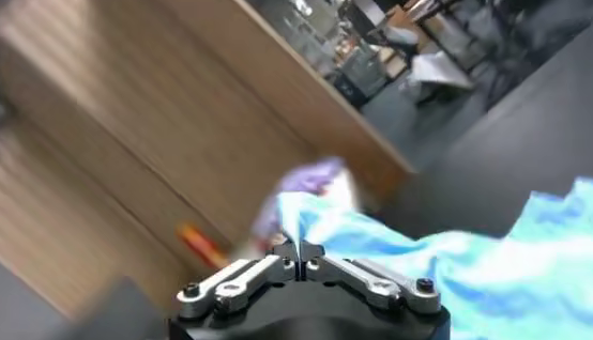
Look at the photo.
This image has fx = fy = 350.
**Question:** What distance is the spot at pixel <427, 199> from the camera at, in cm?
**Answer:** approximately 50.1 cm

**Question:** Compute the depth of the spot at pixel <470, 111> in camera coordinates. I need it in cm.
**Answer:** approximately 265.9 cm

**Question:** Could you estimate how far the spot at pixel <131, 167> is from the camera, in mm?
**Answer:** approximately 1418 mm

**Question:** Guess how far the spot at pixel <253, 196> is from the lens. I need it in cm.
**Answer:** approximately 143.4 cm

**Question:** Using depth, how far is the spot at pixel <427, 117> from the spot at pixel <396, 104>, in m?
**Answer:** approximately 1.320 m

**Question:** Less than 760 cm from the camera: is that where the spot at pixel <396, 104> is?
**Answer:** yes

